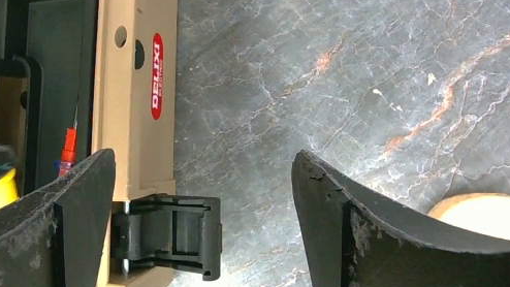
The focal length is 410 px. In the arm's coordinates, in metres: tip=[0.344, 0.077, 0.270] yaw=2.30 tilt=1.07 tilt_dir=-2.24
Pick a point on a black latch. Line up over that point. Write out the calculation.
Black latch: at (171, 231)
Spot straight below the gripper: (282, 169)
Gap right in the picture ≈ -0.064 m
Gap up in the picture ≈ -0.045 m
Picture right, in the arm's axes = (cos(yaw), sin(yaw)) = (cos(2.30), sin(2.30)) = (-0.666, 0.746)
Picture up, in the arm's axes = (-sin(yaw), cos(yaw)) = (-0.746, -0.666)
Move = gap right * picture right + gap up * picture up = -0.064 * (-0.666, 0.746) + (-0.045) * (-0.746, -0.666) = (0.076, -0.018) m
Target = tip + move = (0.344, 0.077) + (0.076, -0.018) = (0.420, 0.059) m
Distance to move = sqrt(0.076^2 + (-0.018)^2) = 0.078 m
Lined up to begin with (within 0.02 m)? 0.078 >= 0.02, so no
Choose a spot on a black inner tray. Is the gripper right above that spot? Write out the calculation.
Black inner tray: at (29, 4)
Spot straight below the gripper: (282, 169)
Gap right in the picture ≈ -0.190 m
Gap up in the picture ≈ 0.137 m
Picture right, in the arm's axes = (cos(yaw), sin(yaw)) = (cos(2.30), sin(2.30)) = (-0.666, 0.746)
Picture up, in the arm's axes = (-sin(yaw), cos(yaw)) = (-0.746, -0.666)
Move = gap right * picture right + gap up * picture up = -0.190 * (-0.666, 0.746) + 0.137 * (-0.746, -0.666) = (0.024, -0.233) m
Target = tip + move = (0.344, 0.077) + (0.024, -0.233) = (0.368, -0.156) m
Distance to move = sqrt(0.024^2 + (-0.233)^2) = 0.234 m
Lined up (within 0.02 m)? 0.234 >= 0.02, so no
